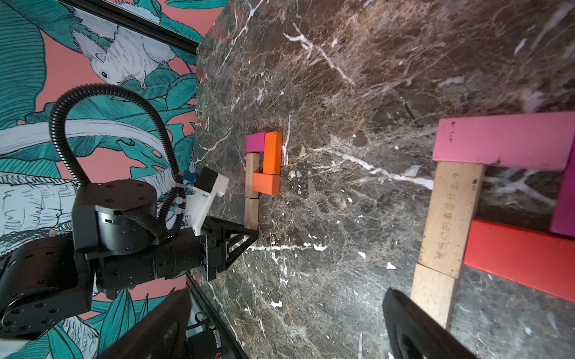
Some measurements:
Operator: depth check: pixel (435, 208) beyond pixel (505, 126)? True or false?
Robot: True
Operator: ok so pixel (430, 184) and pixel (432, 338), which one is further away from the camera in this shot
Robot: Pixel (430, 184)
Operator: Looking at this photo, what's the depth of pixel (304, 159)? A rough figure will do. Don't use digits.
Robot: Twenty-eight centimetres
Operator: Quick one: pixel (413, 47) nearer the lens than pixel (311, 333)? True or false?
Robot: True
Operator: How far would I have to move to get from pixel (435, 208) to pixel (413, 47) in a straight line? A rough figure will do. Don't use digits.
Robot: Thirteen centimetres
